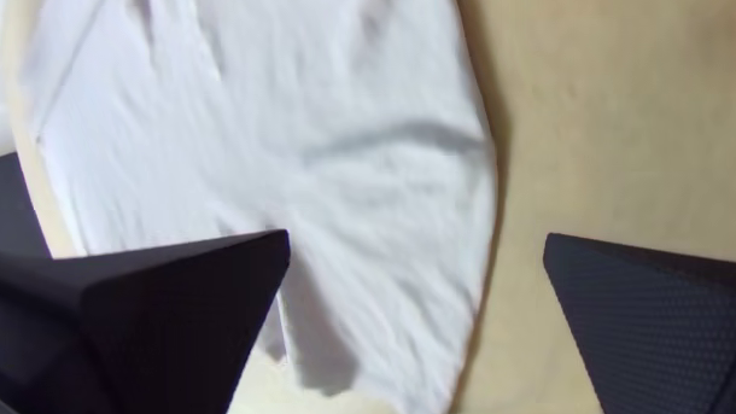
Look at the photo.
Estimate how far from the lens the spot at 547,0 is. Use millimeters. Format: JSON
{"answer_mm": 137}
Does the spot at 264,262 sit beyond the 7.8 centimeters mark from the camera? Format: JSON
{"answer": true}
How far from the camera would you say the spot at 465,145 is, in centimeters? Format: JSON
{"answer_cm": 17.7}
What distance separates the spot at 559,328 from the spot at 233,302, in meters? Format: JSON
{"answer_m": 0.168}
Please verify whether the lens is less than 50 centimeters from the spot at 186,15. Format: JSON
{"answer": true}
